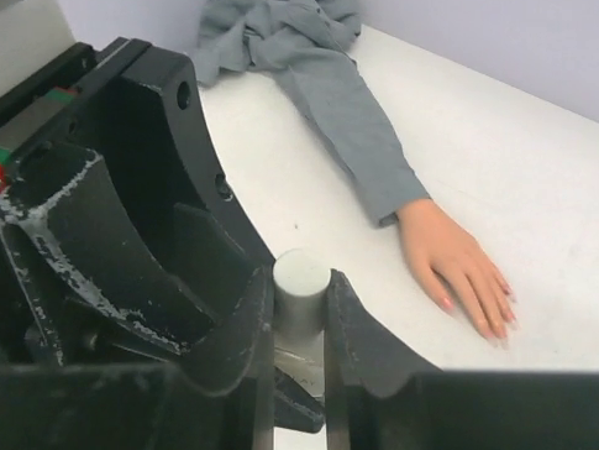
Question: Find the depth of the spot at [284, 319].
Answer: It's about 13.3 centimetres away.

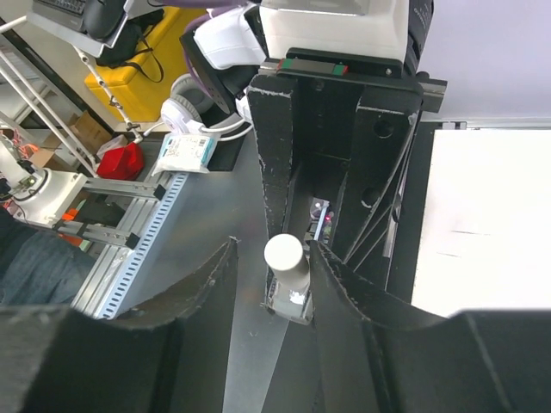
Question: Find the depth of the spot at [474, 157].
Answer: It's about 56.0 centimetres away.

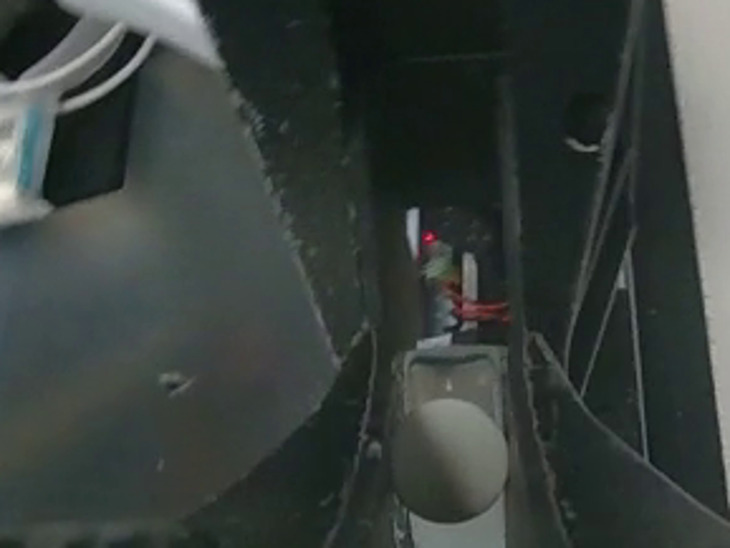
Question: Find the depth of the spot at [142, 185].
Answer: It's about 70.1 centimetres away.

